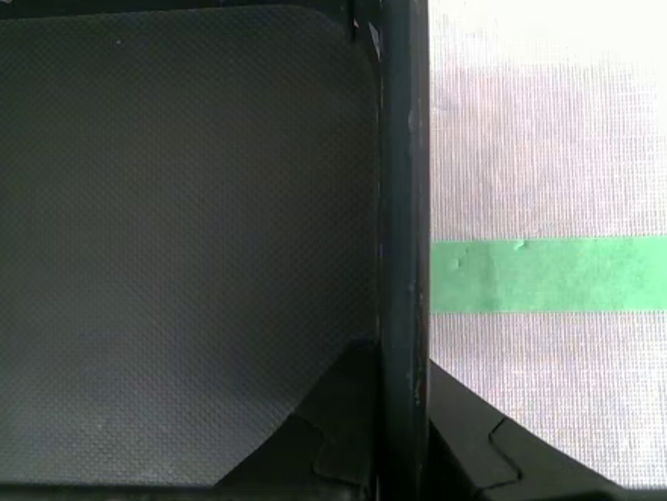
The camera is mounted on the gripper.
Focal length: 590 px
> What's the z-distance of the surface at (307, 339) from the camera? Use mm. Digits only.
153
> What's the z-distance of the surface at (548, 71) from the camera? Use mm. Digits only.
156
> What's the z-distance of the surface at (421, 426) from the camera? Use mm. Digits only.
71
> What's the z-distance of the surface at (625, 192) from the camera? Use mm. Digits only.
150
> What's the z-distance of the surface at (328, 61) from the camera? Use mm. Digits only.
154
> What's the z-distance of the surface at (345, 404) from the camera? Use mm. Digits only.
76
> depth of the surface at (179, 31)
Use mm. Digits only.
161
